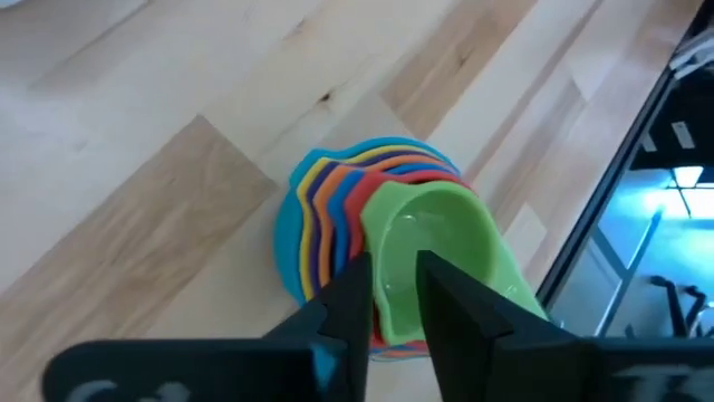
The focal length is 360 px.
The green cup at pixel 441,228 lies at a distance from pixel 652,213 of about 201 centimetres.
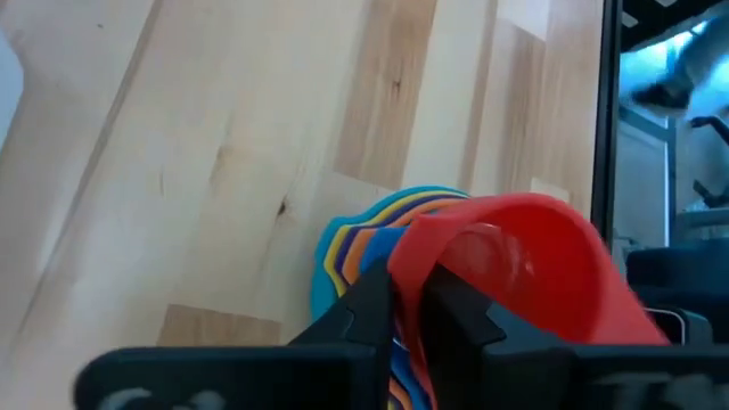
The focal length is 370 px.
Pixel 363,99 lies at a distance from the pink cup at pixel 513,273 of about 12 centimetres.
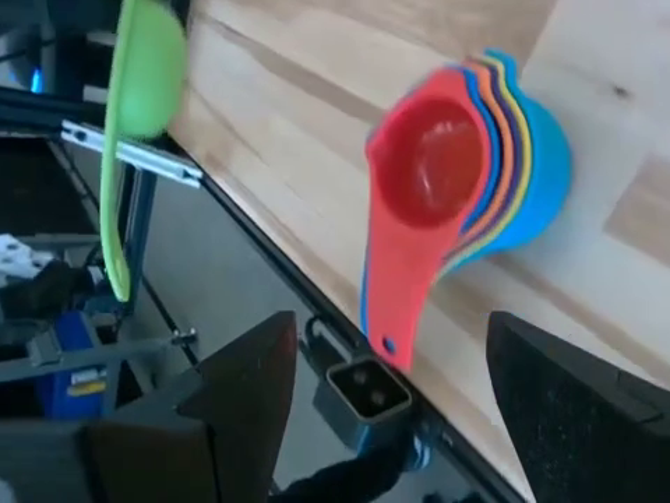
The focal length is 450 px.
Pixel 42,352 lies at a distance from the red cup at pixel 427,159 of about 242 centimetres.
